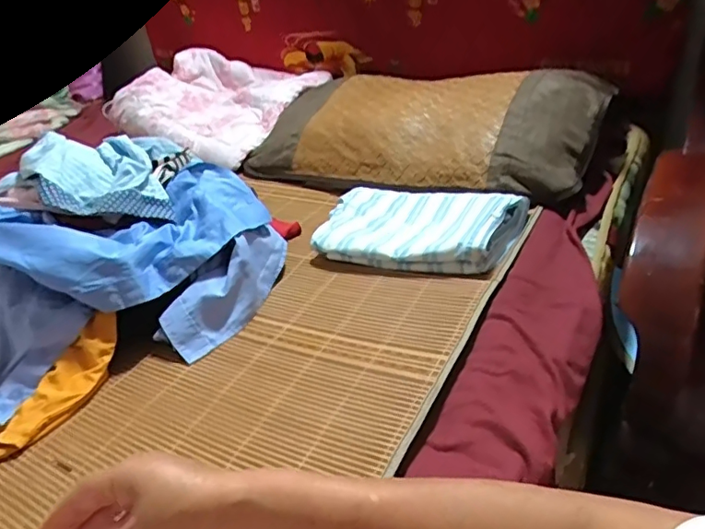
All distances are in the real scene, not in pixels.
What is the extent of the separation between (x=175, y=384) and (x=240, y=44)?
1004 millimetres

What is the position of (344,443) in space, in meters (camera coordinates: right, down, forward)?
(-0.008, 0.167, 0.516)

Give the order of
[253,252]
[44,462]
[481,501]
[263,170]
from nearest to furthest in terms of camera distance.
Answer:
[481,501] → [44,462] → [253,252] → [263,170]

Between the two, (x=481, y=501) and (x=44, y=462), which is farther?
(x=44, y=462)

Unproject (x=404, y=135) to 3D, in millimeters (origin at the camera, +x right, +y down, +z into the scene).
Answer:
(88, -220, 950)

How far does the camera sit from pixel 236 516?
14.05 inches

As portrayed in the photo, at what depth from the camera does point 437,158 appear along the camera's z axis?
2.886ft

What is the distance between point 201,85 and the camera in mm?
1409

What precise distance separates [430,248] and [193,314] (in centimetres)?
31.1

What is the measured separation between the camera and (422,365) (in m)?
0.584

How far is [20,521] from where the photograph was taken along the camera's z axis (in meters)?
0.502

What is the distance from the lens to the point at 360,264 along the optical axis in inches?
30.17

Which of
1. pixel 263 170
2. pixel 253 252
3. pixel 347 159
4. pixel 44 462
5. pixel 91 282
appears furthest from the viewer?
pixel 263 170

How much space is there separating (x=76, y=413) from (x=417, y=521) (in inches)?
17.11

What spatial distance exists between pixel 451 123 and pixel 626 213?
313 mm

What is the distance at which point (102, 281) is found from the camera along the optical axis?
65.2 cm

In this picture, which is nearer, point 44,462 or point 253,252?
point 44,462

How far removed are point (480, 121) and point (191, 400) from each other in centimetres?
62.7

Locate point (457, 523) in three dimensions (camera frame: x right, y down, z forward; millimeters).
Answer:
(63, 155, 331)

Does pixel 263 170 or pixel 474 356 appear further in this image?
pixel 263 170

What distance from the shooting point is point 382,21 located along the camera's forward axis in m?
1.192

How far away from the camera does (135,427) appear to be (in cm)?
58.2

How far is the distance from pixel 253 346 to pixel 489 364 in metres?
0.281
